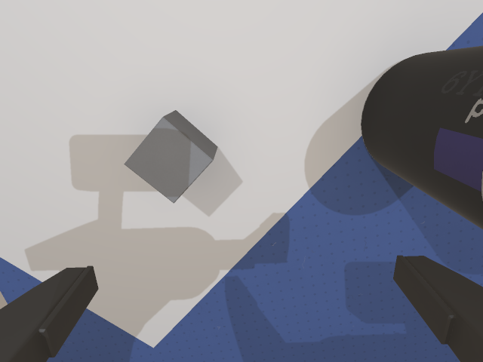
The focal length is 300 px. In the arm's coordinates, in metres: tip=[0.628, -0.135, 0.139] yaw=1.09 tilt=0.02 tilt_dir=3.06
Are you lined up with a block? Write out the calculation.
Block: at (172, 155)
Going straight down, the gripper lands at: (243, 179)
Offset right in the image ~ -0.038 m
Offset up in the image ~ 0.028 m
Image right, in the arm's axes = (cos(yaw), sin(yaw)) = (cos(1.09), sin(1.09)) = (0.462, 0.887)
Image up, in the arm's axes = (-sin(yaw), cos(yaw)) = (-0.887, 0.462)
Move = offset right * image right + offset up * image up = -0.038 * (0.462, 0.887) + 0.028 * (-0.887, 0.462) = (-0.042, -0.021) m
New position = tip + move = (0.628, -0.135) + (-0.042, -0.021) = (0.586, -0.156) m
Length of the move = sqrt((-0.042)**2 + (-0.021)**2) = 0.047 m
Lined up (within 0.02 m)? 0.047 >= 0.02, so no
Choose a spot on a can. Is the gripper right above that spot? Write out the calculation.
Can: at (432, 126)
Going straight down, the gripper lands at: (243, 179)
Offset right in the image ~ 0.075 m
Offset up in the image ~ 0.046 m
Image right, in the arm's axes = (cos(yaw), sin(yaw)) = (cos(1.09), sin(1.09)) = (0.462, 0.887)
Image up, in the arm's axes = (-sin(yaw), cos(yaw)) = (-0.887, 0.462)
Move = offset right * image right + offset up * image up = 0.075 * (0.462, 0.887) + 0.046 * (-0.887, 0.462) = (-0.006, 0.088) m
New position = tip + move = (0.628, -0.135) + (-0.006, 0.088) = (0.622, -0.047) m
Length of the move = sqrt((-0.006)**2 + 0.088**2) = 0.088 m
Lined up (within 0.02 m)? 0.088 >= 0.02, so no
